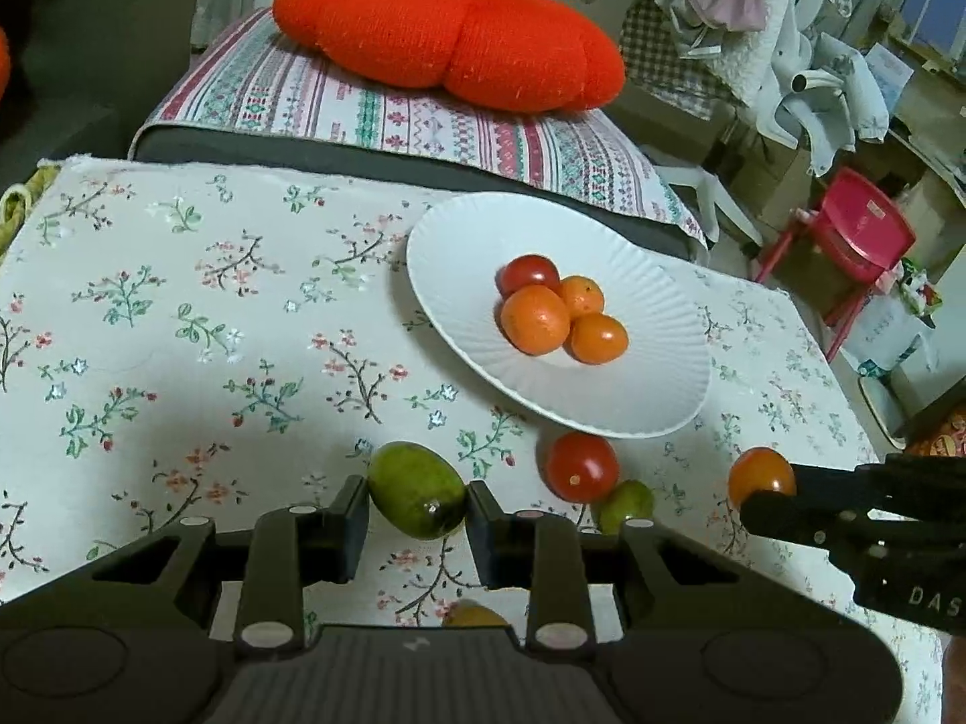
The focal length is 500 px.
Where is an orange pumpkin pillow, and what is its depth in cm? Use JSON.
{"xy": [449, 44], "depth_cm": 33.4}
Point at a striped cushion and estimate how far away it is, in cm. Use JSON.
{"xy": [362, 110], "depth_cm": 37.0}
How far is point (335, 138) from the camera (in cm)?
35.5
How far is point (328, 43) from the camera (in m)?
0.347
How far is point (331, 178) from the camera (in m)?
0.354
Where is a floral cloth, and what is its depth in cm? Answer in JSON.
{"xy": [161, 345], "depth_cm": 24.3}
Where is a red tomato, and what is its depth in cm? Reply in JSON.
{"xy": [581, 467], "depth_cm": 23.5}
